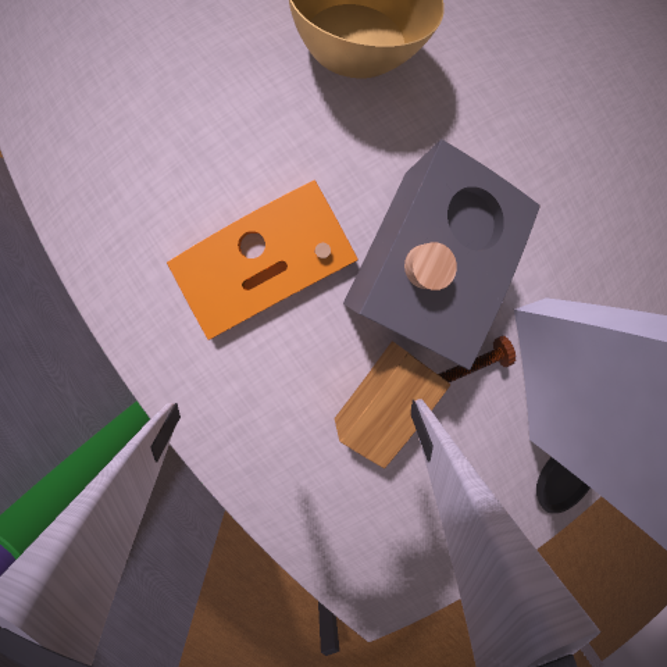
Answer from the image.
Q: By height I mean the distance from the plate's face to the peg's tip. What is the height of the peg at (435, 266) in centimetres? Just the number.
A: 1.4
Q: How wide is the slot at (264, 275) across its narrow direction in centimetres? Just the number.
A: 0.7
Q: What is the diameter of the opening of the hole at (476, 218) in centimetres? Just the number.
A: 3.5
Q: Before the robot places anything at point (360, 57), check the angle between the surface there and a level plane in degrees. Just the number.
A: 83
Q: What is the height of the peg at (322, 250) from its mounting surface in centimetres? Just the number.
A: 0.6
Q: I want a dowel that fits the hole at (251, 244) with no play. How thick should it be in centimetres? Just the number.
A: 1.9
